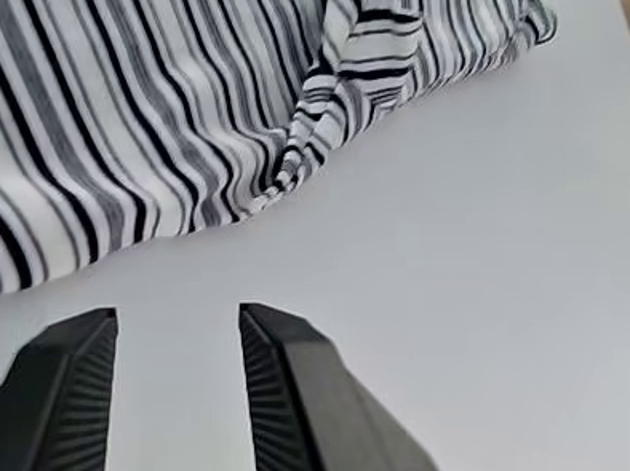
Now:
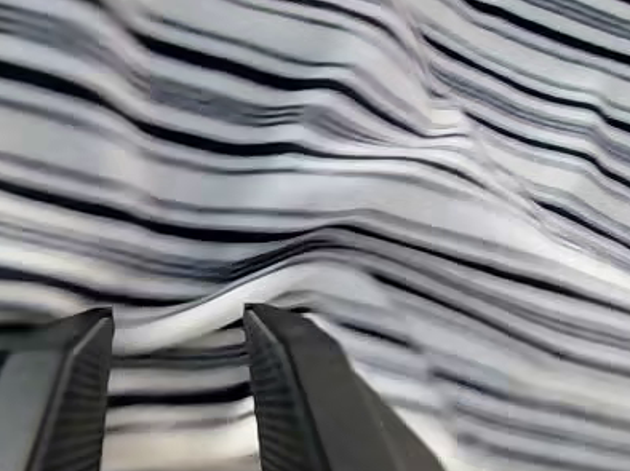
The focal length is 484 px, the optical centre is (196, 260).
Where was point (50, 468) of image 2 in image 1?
on the gripper
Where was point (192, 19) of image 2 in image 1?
out of view
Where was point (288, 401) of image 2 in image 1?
on the gripper
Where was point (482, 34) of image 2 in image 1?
out of view
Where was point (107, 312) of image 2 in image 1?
on the gripper
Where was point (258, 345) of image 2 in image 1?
on the gripper
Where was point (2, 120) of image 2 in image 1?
out of view
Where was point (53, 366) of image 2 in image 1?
on the gripper
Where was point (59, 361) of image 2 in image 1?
on the gripper
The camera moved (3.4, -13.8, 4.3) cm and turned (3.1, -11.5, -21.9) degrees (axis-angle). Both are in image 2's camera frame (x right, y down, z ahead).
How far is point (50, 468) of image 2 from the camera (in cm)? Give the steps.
Match in image 1: it moves with the camera, so can't triangulate
Depth ≈ 6.2 cm
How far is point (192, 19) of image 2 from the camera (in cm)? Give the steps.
Match in image 1: out of view, so can't triangulate
Depth ≈ 11.1 cm
